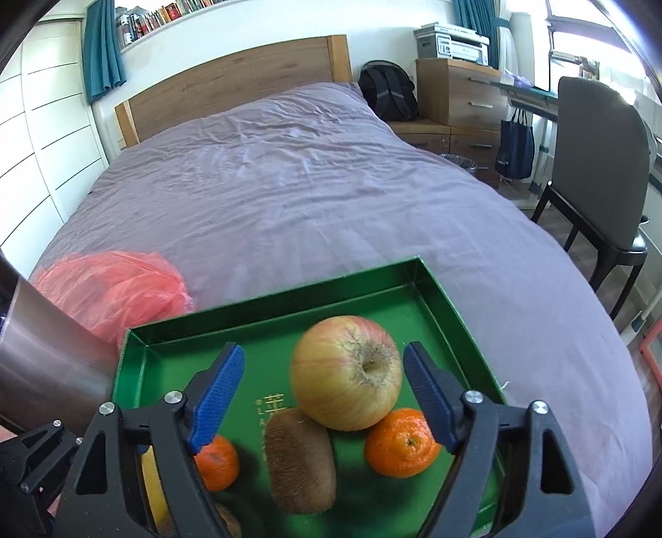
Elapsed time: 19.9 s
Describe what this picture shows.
A gripper with blue-padded jaws is held over a green tray of fruit on a bed, with a desk, a chair and drawers in the background.
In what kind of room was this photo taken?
It was taken in a bedroom.
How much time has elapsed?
The elapsed time is 19.9 s.
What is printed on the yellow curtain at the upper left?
The curtain is blue-teal, with no visible print.
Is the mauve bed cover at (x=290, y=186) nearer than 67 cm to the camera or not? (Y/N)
Y
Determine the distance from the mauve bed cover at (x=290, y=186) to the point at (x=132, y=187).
73.5 cm
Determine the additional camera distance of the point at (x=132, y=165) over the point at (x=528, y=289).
73.7 cm
